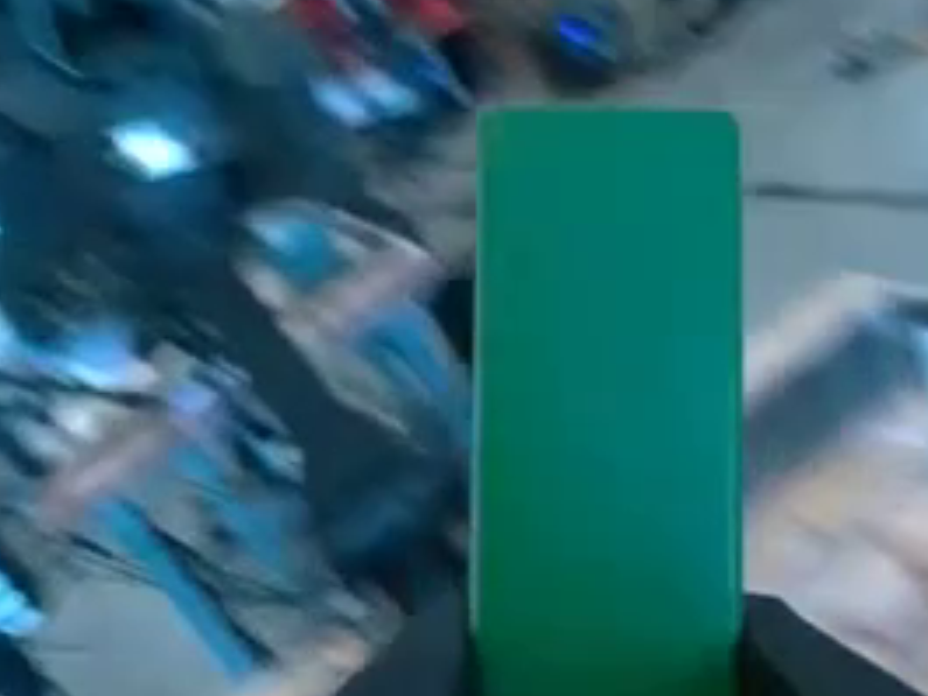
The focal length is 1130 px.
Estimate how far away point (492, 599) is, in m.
0.096
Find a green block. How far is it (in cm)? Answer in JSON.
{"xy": [611, 320], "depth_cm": 9.7}
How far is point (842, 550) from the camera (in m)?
0.519
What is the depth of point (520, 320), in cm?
9.7
